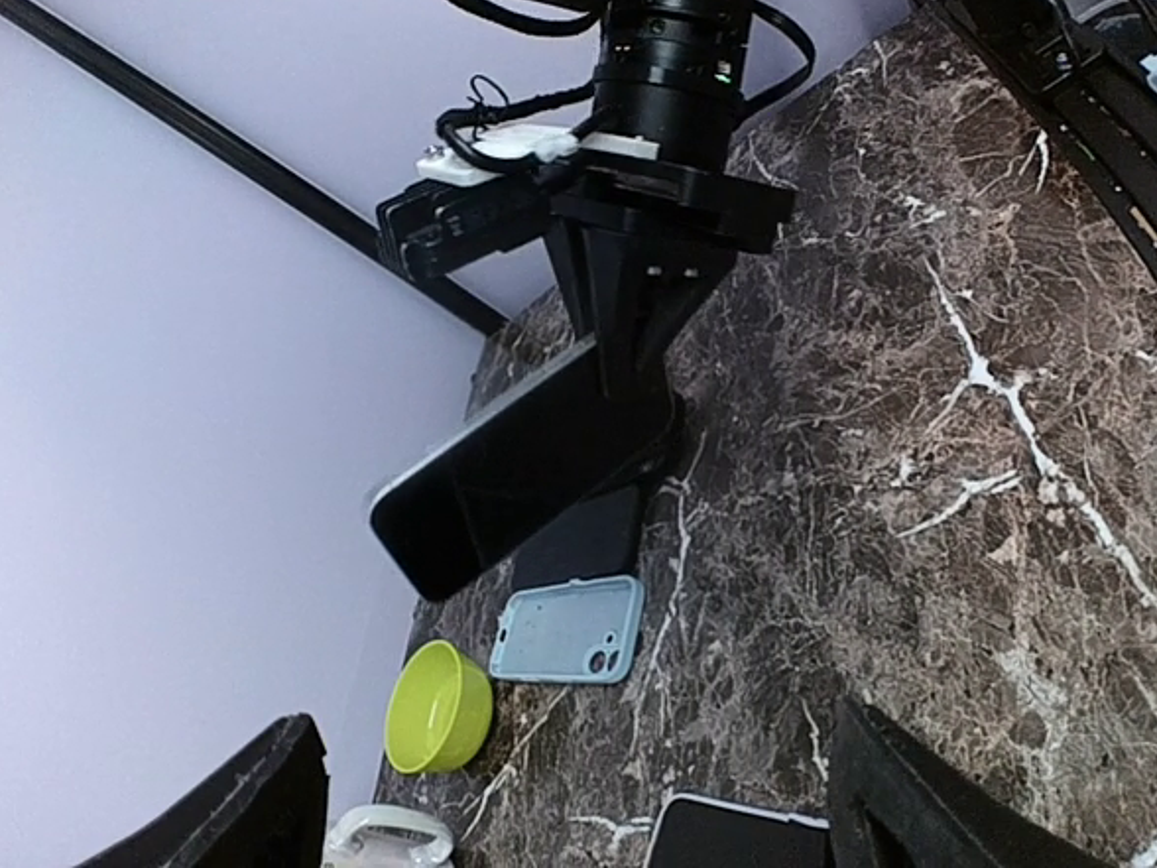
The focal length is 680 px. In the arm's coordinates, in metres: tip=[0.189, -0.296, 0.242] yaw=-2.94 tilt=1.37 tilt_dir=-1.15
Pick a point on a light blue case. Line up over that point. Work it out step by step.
Light blue case: pixel (571, 632)
Where the gripper would land: (1001, 824)
Gap right in the image ≈ -0.247 m
Gap up in the image ≈ 0.210 m
Image right, in the arm's axes = (cos(yaw), sin(yaw)) = (cos(-2.94), sin(-2.94)) = (-0.980, -0.200)
Image up, in the arm's axes = (-sin(yaw), cos(yaw)) = (0.200, -0.980)
Move = gap right × image right + gap up × image up = -0.247 × (-0.980, -0.200) + 0.210 × (0.200, -0.980) = (0.284, -0.156) m
New position = tip + move = (0.189, -0.296) + (0.284, -0.156) = (0.473, -0.452) m
Distance to move = √(0.284² + (-0.156)²) = 0.324 m
Already lined up (within 0.02 m)? 0.324 ≥ 0.02, so no
